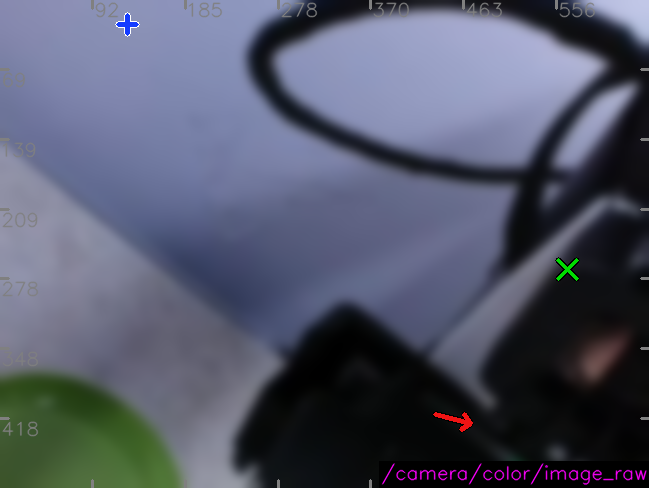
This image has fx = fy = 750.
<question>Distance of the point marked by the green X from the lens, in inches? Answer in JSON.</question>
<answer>{"value_in": 3.7}</answer>
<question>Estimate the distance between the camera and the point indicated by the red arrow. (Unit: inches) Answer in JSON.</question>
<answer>{"value_in": 6.0}</answer>
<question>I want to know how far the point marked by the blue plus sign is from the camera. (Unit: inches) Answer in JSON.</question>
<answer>{"value_in": 27.3}</answer>
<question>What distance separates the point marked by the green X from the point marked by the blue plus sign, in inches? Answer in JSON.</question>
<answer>{"value_in": 26.6}</answer>
